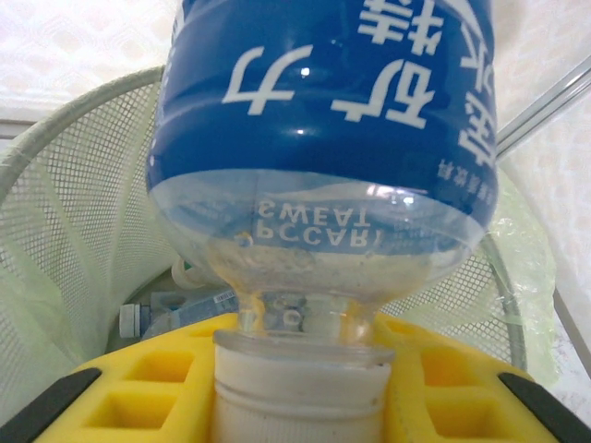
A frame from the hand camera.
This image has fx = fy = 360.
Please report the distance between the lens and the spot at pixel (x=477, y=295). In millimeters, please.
218mm
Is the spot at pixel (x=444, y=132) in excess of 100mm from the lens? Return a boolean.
false
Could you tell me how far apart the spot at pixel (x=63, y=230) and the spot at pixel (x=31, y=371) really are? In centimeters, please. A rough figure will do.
7cm
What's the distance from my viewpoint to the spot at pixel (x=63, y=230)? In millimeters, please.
182mm
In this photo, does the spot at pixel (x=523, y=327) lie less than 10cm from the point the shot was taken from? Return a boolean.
false
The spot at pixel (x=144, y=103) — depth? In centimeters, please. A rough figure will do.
19cm
